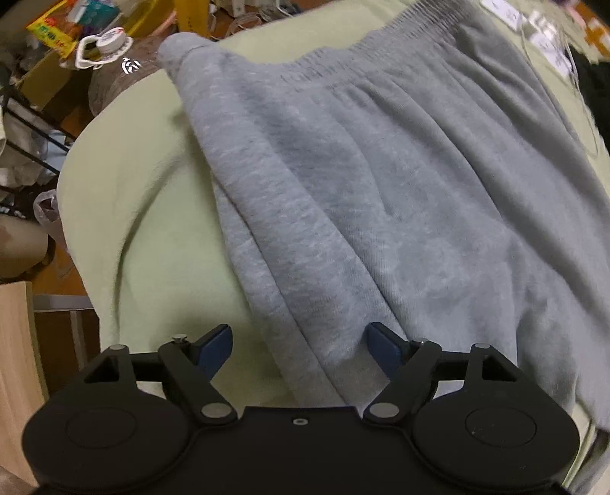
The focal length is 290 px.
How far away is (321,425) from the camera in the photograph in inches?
2.25

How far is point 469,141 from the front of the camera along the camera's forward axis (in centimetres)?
19.0

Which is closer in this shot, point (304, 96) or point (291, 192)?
point (291, 192)

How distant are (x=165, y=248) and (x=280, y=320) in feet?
0.30

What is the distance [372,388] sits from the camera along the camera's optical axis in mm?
143

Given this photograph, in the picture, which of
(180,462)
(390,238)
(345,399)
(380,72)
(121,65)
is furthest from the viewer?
(121,65)

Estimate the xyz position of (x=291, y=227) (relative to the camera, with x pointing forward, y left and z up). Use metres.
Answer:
(0.143, 0.005, 0.019)

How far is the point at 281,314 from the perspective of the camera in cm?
14.6

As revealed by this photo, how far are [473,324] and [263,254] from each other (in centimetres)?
16.6

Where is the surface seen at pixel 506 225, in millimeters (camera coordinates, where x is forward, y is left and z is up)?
(188, -169, 33)

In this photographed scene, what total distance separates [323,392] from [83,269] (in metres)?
0.20

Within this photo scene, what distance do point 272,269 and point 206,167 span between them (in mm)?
91

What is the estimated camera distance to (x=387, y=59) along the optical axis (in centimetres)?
19.9

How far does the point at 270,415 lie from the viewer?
0.198 ft

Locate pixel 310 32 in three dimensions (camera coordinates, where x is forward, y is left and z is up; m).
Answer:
(0.219, -0.009, 0.239)

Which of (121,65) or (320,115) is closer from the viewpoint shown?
(320,115)

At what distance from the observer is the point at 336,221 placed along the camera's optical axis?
15.8 centimetres

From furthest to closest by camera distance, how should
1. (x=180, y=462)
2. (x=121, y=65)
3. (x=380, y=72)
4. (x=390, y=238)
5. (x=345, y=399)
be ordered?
(x=121, y=65) → (x=380, y=72) → (x=390, y=238) → (x=345, y=399) → (x=180, y=462)

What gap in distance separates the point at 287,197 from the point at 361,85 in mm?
128

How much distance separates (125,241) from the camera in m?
0.17

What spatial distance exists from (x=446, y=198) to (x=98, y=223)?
0.852 ft

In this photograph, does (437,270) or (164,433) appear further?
(437,270)

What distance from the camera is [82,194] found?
0.18m
